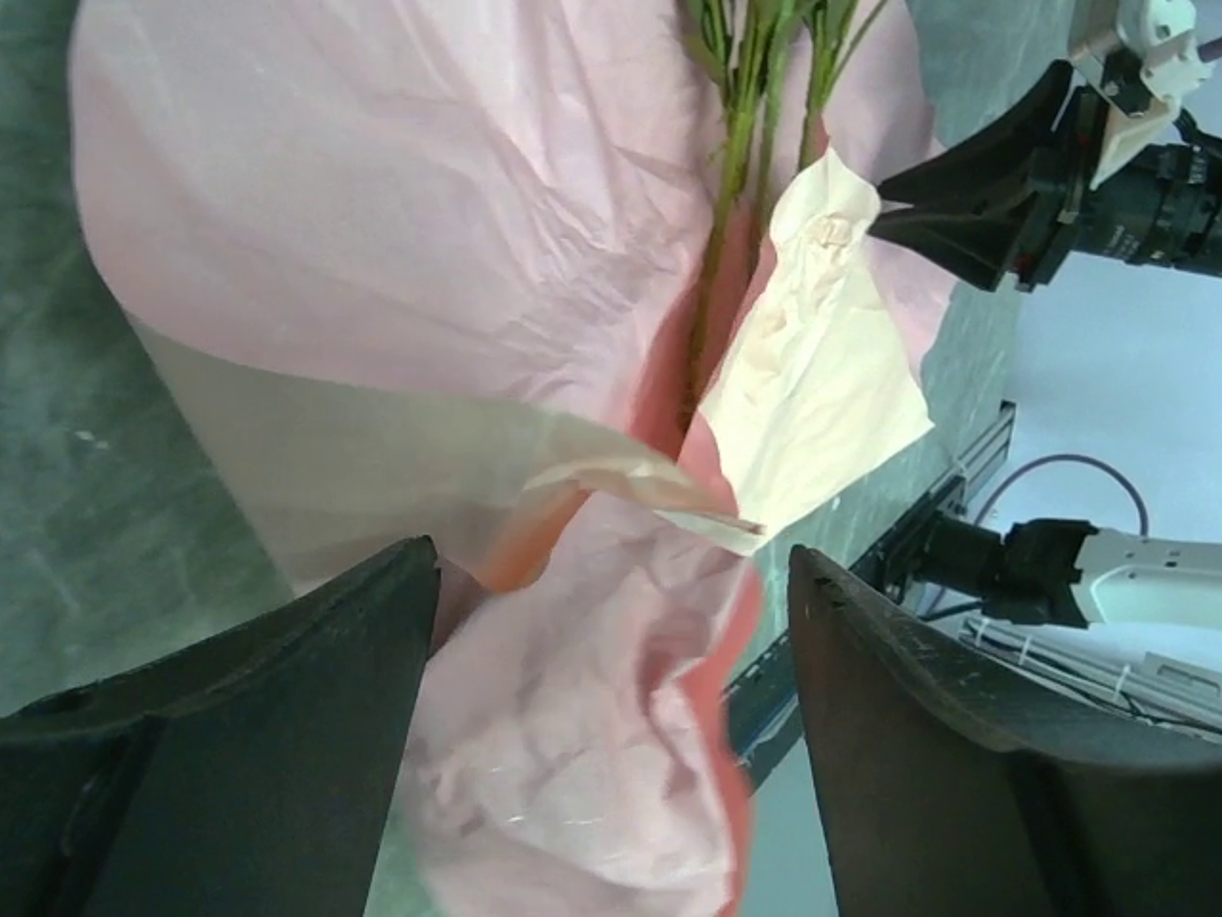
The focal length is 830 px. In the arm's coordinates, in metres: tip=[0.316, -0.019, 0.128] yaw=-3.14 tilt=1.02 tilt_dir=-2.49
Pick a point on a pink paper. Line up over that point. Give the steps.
Pink paper: at (394, 201)
Spot straight below the gripper: (264, 429)
Gap right in the image ≈ 0.045 m
Gap up in the image ≈ 0.057 m
Image right, in the arm's axes = (cos(yaw), sin(yaw)) = (cos(-3.14), sin(-3.14)) = (-1.000, -0.002)
Image up, in the arm's axes = (-sin(yaw), cos(yaw)) = (0.002, -1.000)
Move = gap right × image right + gap up × image up = 0.045 × (-1.000, -0.002) + 0.057 × (0.002, -1.000) = (-0.045, -0.057) m
New position = tip + move = (0.316, -0.019) + (-0.045, -0.057) = (0.271, -0.076) m
Distance to move = √((-0.045)² + (-0.057)²) = 0.073 m
Already lined up (within 0.02 m)? 0.073 ≥ 0.02, so no
